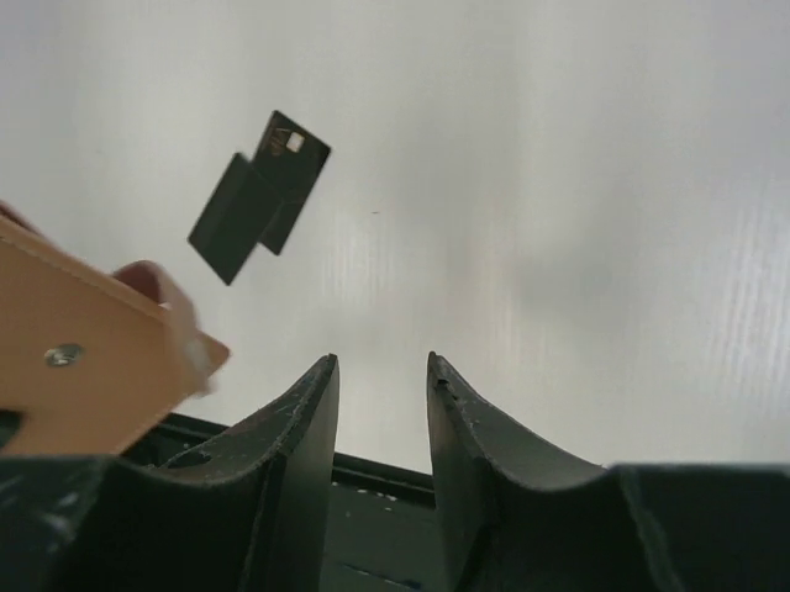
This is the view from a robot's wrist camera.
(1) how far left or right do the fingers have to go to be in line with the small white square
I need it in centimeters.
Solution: 6.2 to the left
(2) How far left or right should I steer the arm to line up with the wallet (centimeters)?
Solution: 8.3 to the left
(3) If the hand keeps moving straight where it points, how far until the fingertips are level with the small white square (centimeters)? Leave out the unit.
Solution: 20.7
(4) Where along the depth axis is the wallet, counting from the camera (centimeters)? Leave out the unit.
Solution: 14.2
